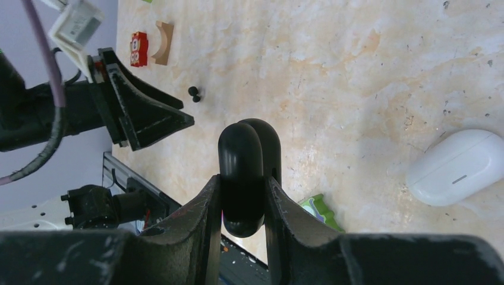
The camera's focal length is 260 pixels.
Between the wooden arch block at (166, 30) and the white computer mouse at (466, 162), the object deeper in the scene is the wooden arch block.
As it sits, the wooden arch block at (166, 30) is 0.9 in tall.
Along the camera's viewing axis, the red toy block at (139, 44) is 21.4 in out.
